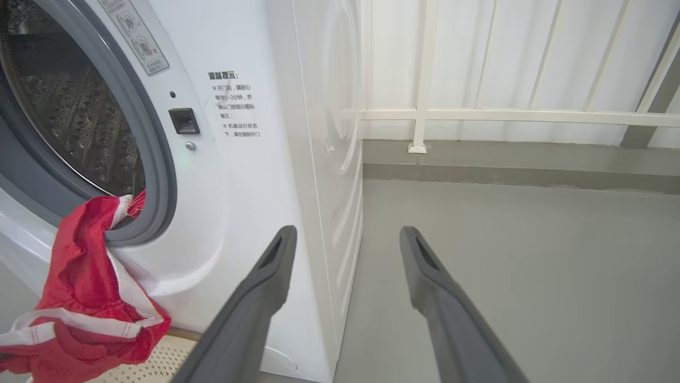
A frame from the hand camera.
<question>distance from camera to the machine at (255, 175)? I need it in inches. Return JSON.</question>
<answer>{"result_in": 8.8}</answer>
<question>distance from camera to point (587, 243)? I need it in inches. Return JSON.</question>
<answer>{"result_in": 28.9}</answer>
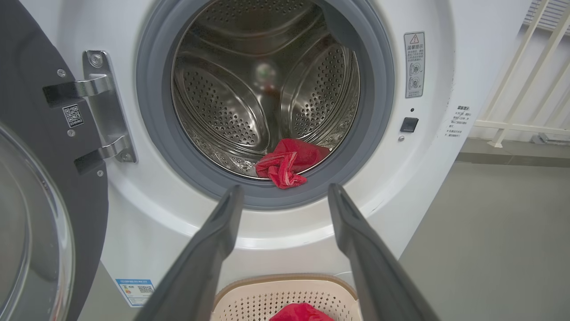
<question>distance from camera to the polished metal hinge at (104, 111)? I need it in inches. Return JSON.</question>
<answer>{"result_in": 10.2}</answer>
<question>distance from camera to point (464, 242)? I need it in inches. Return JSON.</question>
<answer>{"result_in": 31.1}</answer>
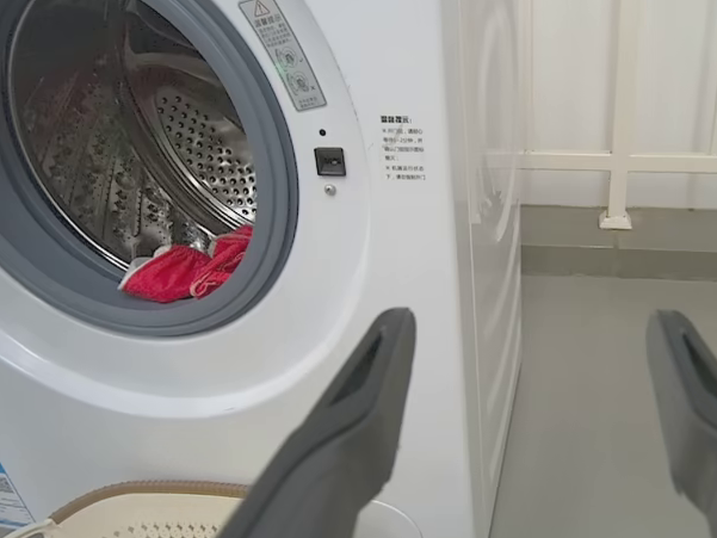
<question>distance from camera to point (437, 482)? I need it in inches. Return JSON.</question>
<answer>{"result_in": 22.3}</answer>
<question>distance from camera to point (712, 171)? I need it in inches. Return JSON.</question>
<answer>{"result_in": 47.1}</answer>
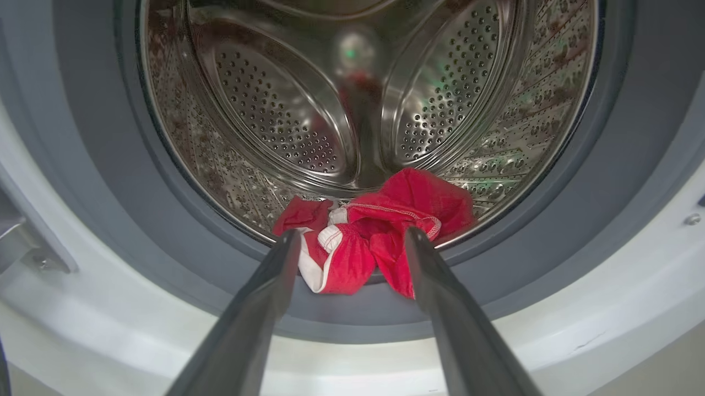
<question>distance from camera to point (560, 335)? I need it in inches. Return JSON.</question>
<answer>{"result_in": 9.0}</answer>
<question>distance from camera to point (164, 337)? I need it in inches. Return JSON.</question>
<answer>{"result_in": 8.7}</answer>
